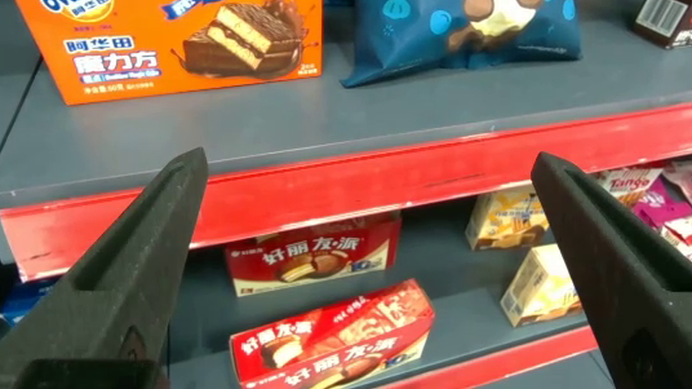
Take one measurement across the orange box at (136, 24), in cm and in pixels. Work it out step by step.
True size ≈ 17.5 cm
Edge pixels: (29, 24), (320, 24)
Apparent size = 320 − 29 = 291 px
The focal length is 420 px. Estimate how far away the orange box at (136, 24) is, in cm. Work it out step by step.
Distance = focal length × true size / apparent size = 420 × 17.5 / 291 = 25.3 cm
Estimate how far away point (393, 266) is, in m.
0.701
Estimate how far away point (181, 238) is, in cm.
10.2
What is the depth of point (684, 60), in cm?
36.4
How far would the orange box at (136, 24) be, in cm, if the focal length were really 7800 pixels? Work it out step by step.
Distance = focal length × true size / apparent size = 7800 × 17.5 / 291 = 469.1 cm
